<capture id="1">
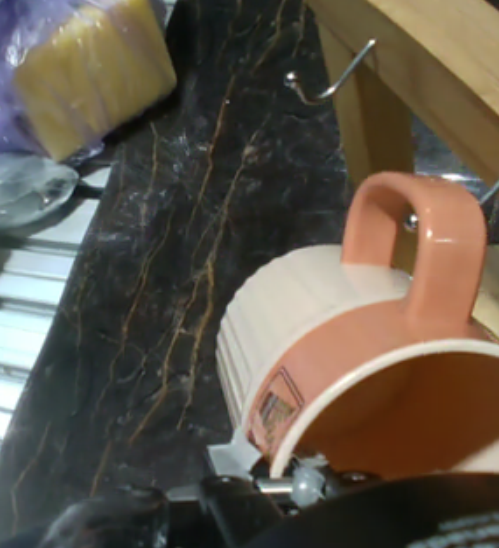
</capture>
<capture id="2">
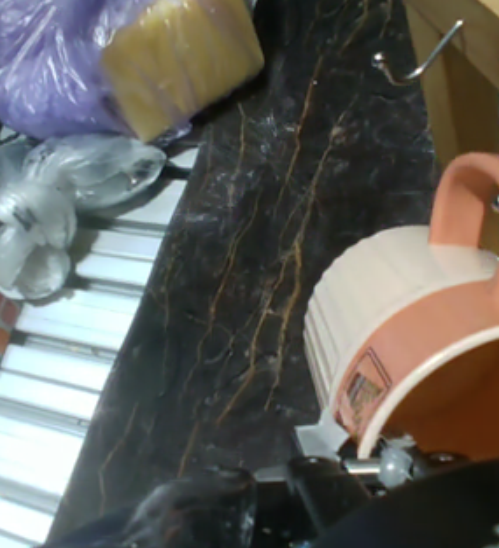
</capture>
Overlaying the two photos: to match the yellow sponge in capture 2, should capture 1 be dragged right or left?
right
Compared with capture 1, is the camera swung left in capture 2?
yes
